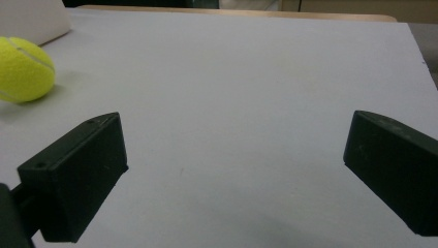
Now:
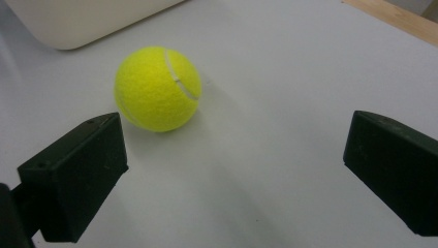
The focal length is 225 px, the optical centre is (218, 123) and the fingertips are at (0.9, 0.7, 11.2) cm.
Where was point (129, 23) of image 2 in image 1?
out of view
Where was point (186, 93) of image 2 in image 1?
[31, 57]
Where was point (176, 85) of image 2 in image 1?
[18, 51]
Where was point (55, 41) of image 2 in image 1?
out of view
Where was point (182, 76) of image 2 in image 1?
[23, 46]
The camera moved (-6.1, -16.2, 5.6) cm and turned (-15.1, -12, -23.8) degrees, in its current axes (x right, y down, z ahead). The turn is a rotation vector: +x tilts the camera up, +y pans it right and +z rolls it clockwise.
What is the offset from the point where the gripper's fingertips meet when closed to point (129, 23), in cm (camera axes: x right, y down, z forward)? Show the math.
Match in image 1: out of view, so can't triangulate
Depth ≈ 27.1 cm
Right of the camera ≈ -10.8 cm
Down from the camera ≈ -12.2 cm
From the fingertips = (right, down, depth) - fingertips = (-10.8, -12.2, 27.1) - (0.9, 0.7, 11.2) = (-11.7, -12.9, 15.9) cm
Would the fingertips close on that exact spot? no
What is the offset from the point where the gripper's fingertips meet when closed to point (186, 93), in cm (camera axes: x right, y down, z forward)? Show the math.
Match in image 1: (31, 57)
Lens distortion: small
Without the rotation = (31, 57) rotated by (15.1, 12, 23.8) degrees = (130, -65)
Disparity in y = -65 - 93 = -158 px
Pixels from centre = -65 - 123 = -188 px
Depth = (focal length × move down - pixels from centre × move ahead) / disparity = (225 × (-16.2) - (-188) × 5.6) / (-158) = (-3645 - (-1052.8)) / (-158) = -2592.2 / (-158) = 16.4 cm
Right of the camera = (x - centre x) × depth / focal length = (186 - 218) × 16.4 / 225 = -2.3 cm
Down from the camera = (y - centre y) × depth / focal length = (93 - 123) × 16.4 / 225 = -2.2 cm
From the fingertips = (right, down, depth) - fingertips = (-2.3, -2.2, 16.4) - (0.9, 0.7, 11.2) = (-3.2, -2.9, 5.2) cm
Would the fingertips close on that exact spot? no
